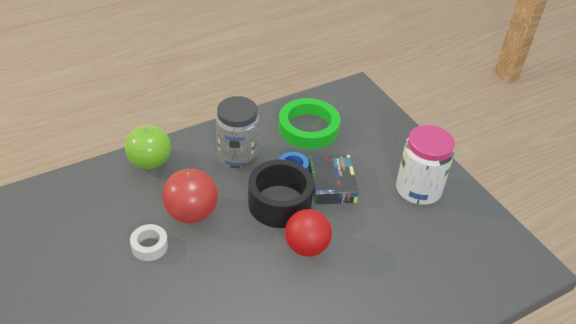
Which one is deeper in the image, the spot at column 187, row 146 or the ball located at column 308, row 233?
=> Probably the spot at column 187, row 146.
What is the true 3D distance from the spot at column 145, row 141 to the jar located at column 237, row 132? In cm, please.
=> My estimate is 14.3 cm.
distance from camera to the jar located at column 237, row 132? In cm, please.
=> Roughly 99.0 cm.
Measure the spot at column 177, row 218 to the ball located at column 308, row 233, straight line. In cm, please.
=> 19.3 cm or so.
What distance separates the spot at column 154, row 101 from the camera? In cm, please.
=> Estimated at 213.3 cm.
